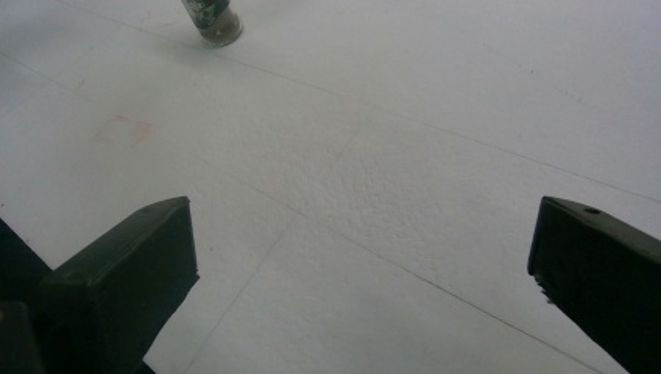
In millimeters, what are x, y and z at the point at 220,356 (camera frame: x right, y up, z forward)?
(-55, -85, 169)

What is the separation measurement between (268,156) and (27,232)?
0.175 metres

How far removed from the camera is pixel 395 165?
0.209 m

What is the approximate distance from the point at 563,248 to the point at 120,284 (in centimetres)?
9.4

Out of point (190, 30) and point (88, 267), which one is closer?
point (88, 267)

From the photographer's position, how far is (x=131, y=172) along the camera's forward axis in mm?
244

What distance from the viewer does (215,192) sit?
22.2 centimetres

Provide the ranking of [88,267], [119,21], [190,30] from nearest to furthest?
[88,267], [190,30], [119,21]

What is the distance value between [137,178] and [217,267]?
0.100m

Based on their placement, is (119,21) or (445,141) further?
(119,21)

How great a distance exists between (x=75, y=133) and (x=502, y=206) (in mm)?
322

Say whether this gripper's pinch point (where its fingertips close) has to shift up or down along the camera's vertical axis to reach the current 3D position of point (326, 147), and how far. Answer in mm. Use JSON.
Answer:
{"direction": "up", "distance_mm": 33}

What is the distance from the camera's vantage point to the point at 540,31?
0.247 metres

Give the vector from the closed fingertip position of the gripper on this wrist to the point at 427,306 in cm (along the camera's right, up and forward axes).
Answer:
(3.9, -5.2, 5.2)

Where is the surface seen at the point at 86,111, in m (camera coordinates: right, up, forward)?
(-0.209, 0.064, 0.288)

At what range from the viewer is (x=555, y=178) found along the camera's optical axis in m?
0.186

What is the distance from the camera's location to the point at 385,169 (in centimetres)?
20.8

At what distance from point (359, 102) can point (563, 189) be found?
136 mm

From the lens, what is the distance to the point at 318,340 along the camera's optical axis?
16.5cm

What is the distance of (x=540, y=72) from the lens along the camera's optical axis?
0.746ft

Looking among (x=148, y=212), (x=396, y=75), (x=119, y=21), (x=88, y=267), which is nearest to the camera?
(x=88, y=267)

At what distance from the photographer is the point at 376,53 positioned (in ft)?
0.867

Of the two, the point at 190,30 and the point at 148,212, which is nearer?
the point at 148,212

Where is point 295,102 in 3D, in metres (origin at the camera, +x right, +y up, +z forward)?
(-0.026, 0.063, 0.252)

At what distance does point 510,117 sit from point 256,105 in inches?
6.93

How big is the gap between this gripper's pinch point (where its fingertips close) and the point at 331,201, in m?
0.091

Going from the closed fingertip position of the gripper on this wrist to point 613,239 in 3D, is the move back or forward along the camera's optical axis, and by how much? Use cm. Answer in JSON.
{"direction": "back", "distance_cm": 4.7}
